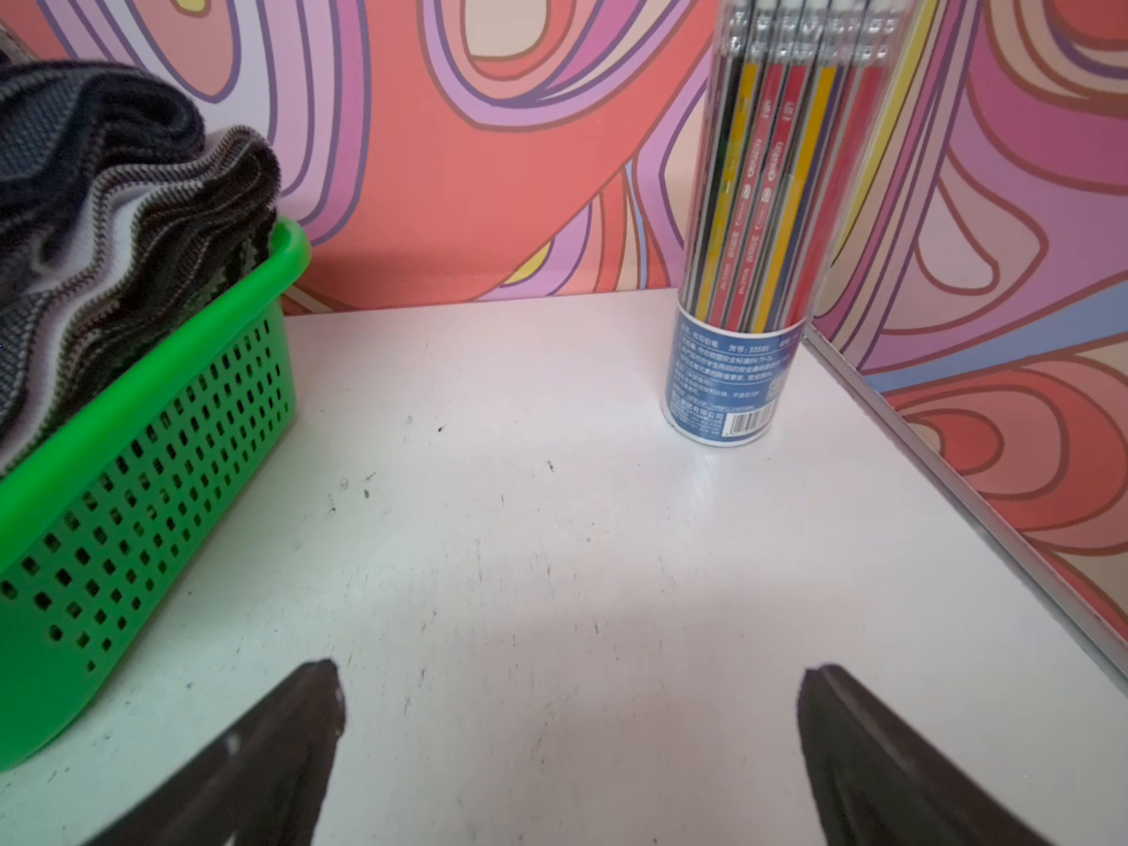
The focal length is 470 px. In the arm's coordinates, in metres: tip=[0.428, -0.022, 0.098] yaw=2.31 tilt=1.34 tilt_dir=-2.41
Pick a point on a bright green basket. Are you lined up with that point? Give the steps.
Bright green basket: at (55, 568)
Spot straight below the gripper: (574, 823)
Gap right in the image ≈ -0.160 m
Gap up in the image ≈ 0.041 m
Image right, in the arm's axes = (cos(yaw), sin(yaw)) = (cos(2.31), sin(2.31)) = (-0.674, 0.739)
Image up, in the arm's axes = (-sin(yaw), cos(yaw)) = (-0.739, -0.674)
Move = gap right × image right + gap up × image up = -0.160 × (-0.674, 0.739) + 0.041 × (-0.739, -0.674) = (0.078, -0.146) m
Goal = tip + move = (0.428, -0.022) + (0.078, -0.146) = (0.506, -0.168) m
Length of the move = √(0.078² + (-0.146)²) = 0.166 m
Lined up (within 0.02 m)? 0.166 ≥ 0.02, so no
